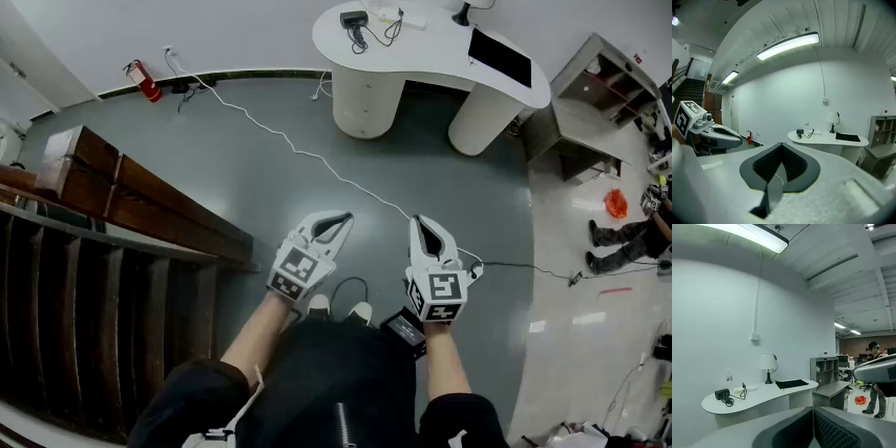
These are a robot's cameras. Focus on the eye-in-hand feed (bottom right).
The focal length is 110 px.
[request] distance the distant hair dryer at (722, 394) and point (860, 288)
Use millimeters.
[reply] 2922
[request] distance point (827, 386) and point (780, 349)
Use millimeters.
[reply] 1224
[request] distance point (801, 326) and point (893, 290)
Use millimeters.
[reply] 2264
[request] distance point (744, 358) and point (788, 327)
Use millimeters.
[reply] 769
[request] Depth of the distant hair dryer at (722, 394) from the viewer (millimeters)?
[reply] 775
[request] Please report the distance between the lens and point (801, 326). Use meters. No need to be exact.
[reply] 1.81
